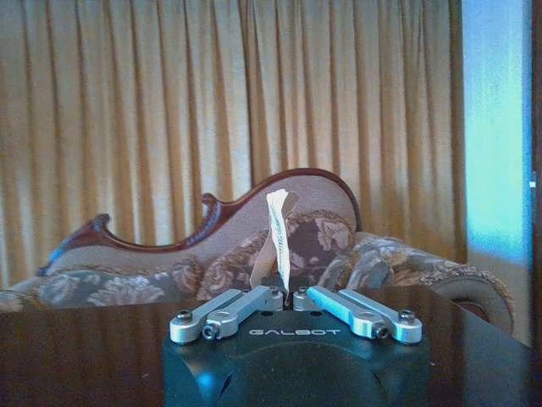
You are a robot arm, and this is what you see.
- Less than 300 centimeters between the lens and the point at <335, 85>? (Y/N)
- Y
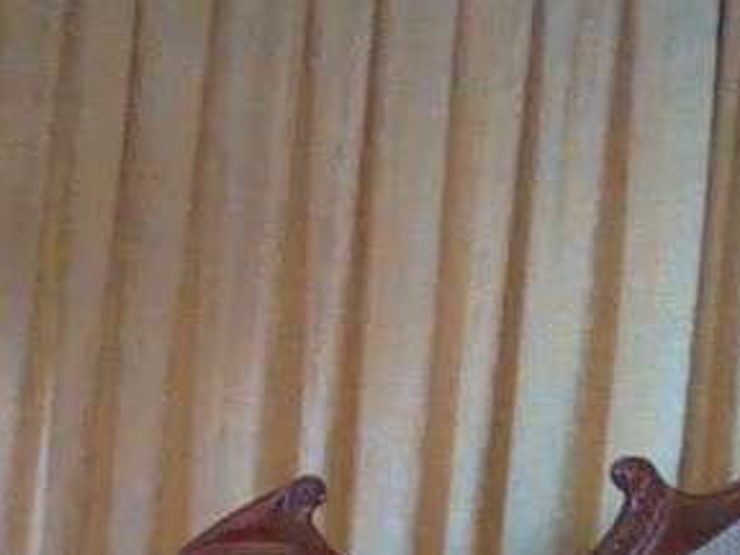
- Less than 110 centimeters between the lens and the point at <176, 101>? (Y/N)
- N
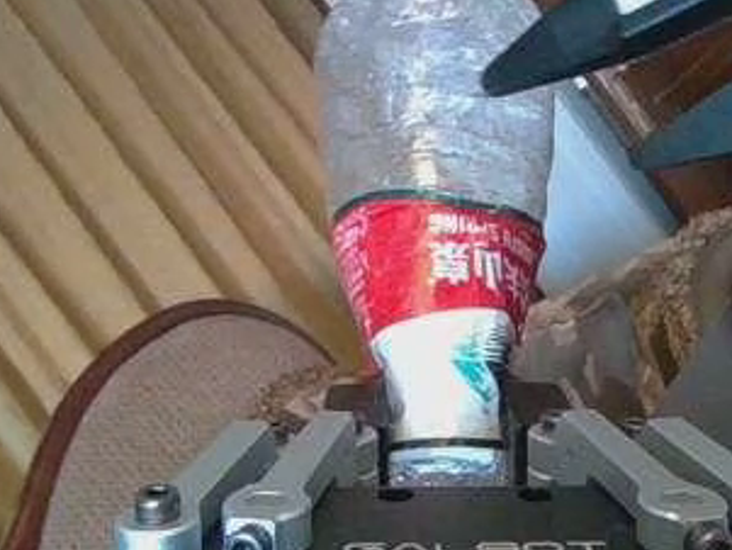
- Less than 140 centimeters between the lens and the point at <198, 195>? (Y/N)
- N
